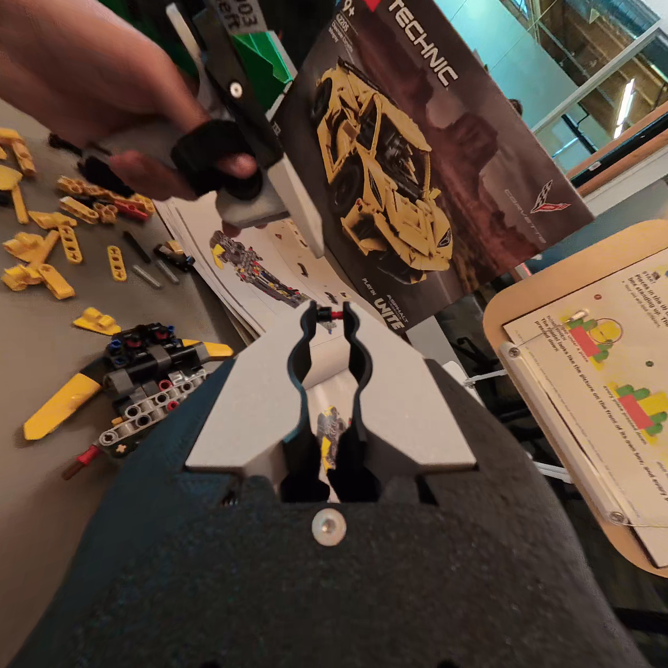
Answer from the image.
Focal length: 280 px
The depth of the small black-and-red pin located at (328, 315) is 5.5 inches.
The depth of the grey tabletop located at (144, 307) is 8.5 inches.
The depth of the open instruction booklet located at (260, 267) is 12.3 inches.
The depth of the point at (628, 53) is 100.6 inches.
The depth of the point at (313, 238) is 7.7 inches.
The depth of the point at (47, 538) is 5.3 inches.
